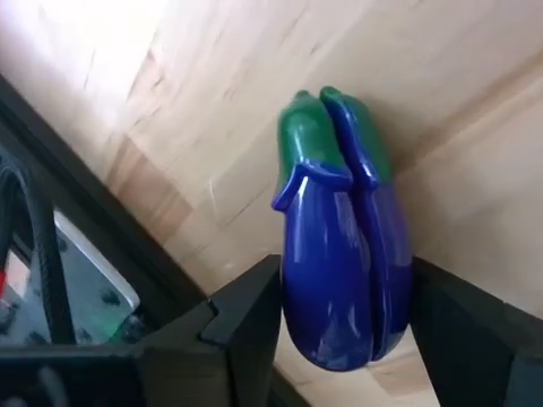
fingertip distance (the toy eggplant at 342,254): 32 mm
